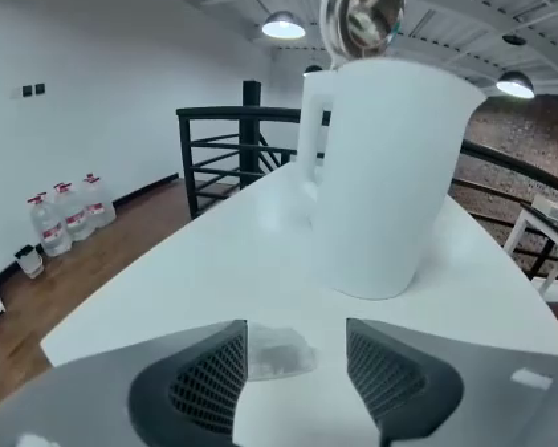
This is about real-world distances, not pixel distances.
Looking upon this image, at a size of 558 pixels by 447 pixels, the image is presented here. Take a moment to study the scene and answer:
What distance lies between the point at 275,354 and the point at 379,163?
18.9 cm

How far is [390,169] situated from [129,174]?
2.869 meters

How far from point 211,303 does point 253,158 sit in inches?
87.04

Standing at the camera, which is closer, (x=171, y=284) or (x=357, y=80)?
(x=357, y=80)

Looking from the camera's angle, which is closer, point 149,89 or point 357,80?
point 357,80

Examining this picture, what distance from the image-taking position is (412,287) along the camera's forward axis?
0.731ft

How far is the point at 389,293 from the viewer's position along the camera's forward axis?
0.673 ft

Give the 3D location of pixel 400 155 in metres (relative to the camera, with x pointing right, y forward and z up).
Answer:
(0.098, 0.140, 0.055)

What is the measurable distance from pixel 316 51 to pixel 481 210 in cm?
610.0

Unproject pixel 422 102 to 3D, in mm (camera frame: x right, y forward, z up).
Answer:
(107, 116, 93)

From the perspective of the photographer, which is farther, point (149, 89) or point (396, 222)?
point (149, 89)

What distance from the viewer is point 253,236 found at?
326mm

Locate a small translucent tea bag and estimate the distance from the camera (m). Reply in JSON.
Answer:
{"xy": [273, 352], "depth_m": 0.161}

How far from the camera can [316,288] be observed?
23.1cm

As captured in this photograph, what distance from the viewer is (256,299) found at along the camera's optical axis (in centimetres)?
21.7

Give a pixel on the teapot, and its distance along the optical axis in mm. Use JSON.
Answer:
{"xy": [387, 177], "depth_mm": 151}

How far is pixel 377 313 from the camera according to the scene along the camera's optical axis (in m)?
0.194

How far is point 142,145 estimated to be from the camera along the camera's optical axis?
7.383 feet

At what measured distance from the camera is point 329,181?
0.653ft
